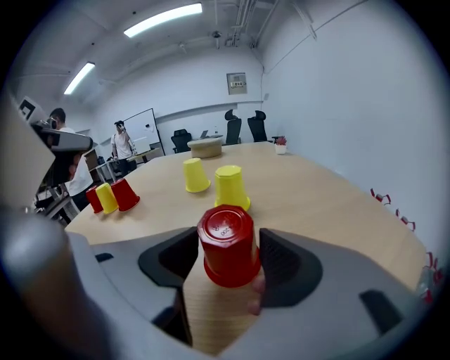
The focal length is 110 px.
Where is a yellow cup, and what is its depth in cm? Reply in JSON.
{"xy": [230, 191], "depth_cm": 17.3}
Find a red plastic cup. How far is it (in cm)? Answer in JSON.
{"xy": [226, 231], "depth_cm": 7.4}
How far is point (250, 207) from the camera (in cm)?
20.4
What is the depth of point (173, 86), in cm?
197.0
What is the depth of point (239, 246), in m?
0.069
